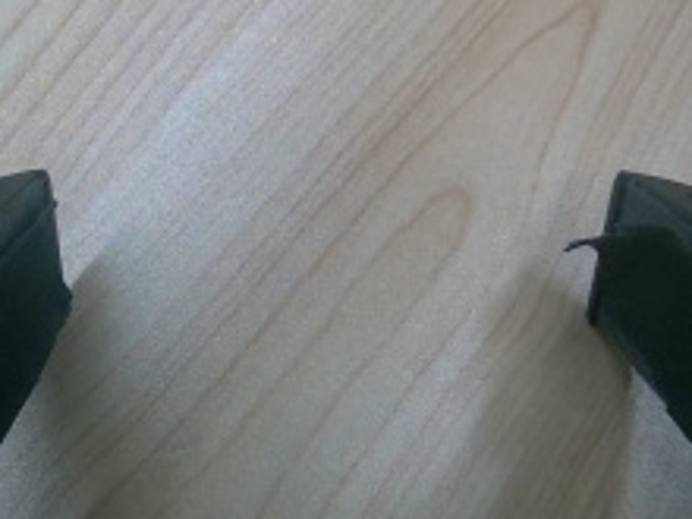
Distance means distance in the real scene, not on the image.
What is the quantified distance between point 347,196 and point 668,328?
50 millimetres

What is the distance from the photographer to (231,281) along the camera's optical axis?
10.2 centimetres

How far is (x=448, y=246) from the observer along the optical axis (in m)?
0.108

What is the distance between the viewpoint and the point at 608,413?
0.331 ft

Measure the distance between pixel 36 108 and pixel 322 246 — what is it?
5.4 centimetres

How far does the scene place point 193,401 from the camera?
95 mm

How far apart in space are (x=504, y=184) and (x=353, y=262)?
2.9cm

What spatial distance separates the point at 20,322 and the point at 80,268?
0.025 m

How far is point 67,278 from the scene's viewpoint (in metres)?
0.101

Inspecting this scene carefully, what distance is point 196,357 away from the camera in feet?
0.320

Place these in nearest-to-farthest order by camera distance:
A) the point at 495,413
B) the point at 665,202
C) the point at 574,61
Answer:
the point at 665,202
the point at 495,413
the point at 574,61

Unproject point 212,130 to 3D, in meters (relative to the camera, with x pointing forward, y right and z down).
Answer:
(0.112, -0.022, -0.022)

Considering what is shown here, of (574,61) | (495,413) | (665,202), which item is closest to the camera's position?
(665,202)

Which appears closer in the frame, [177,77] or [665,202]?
[665,202]

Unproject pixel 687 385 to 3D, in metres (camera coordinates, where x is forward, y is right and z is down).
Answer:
(0.075, 0.035, 0.013)

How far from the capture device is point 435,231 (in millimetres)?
109

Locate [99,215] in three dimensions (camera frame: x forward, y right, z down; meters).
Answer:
(0.104, -0.039, -0.007)

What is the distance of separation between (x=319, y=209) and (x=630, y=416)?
0.054m

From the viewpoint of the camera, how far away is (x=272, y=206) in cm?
10.8

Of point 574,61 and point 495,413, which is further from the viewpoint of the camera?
point 574,61

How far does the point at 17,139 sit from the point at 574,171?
0.092 m

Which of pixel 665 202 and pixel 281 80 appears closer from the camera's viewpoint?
pixel 665 202

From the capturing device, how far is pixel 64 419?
93mm
